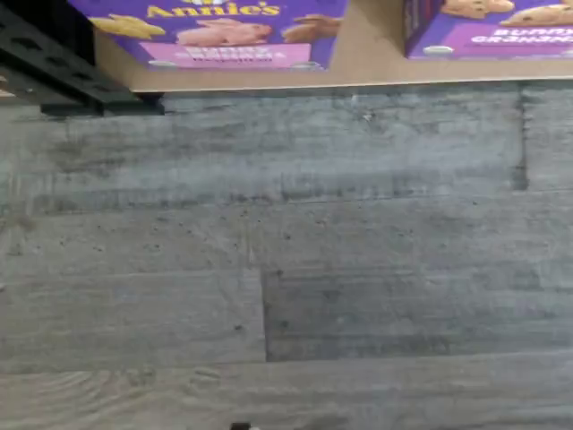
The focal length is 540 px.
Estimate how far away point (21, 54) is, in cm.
30.7
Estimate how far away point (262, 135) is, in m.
0.486
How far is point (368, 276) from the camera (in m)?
0.485
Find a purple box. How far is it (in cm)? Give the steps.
Pixel: (167, 33)
Endpoints: (110, 34), (337, 34)
Apparent size = 337 - 110 = 227 px
True size: about 13.2 cm
Distance from the camera = focal length * true size / apparent size = 540 * 13.2 / 227 = 31.4 cm
